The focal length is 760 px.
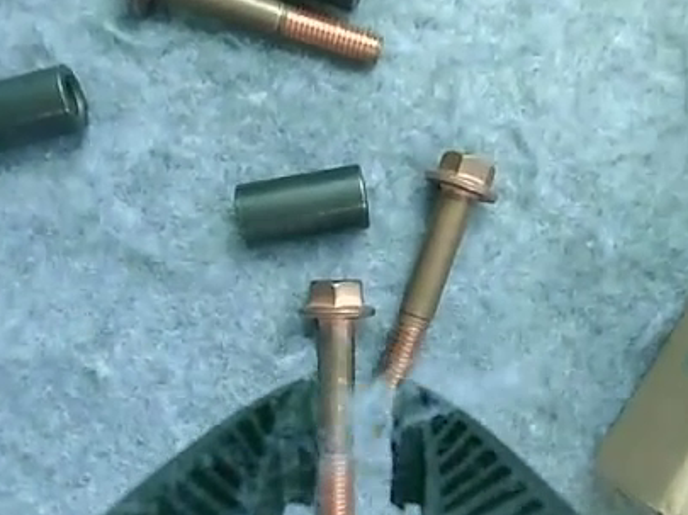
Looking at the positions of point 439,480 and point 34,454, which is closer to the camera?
point 439,480

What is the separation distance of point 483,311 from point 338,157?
2.36 inches

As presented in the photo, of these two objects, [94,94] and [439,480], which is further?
[94,94]

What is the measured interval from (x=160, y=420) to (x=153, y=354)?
1.8 cm

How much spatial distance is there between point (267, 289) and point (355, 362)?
32 mm

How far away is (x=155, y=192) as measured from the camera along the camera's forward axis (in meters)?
0.218

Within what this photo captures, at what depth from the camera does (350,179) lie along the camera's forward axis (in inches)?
7.98

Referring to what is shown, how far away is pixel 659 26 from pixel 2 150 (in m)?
0.189

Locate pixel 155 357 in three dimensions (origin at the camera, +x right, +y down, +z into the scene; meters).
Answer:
(-0.052, 0.028, 0.215)

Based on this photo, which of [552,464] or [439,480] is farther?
[552,464]

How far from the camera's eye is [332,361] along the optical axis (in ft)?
0.670

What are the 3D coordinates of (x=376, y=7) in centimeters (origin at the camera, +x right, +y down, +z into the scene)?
(0.9, -7.2, 22.0)

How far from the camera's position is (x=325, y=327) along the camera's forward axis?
0.204 m

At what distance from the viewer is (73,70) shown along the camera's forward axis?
221mm

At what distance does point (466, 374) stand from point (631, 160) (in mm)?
77

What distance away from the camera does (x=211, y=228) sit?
217mm

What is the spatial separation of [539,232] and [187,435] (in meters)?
0.113

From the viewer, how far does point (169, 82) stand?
220mm

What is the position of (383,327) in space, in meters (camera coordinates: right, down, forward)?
(0.011, 0.020, 0.214)

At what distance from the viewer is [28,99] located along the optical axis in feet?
0.675

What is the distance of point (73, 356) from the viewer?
0.707 feet
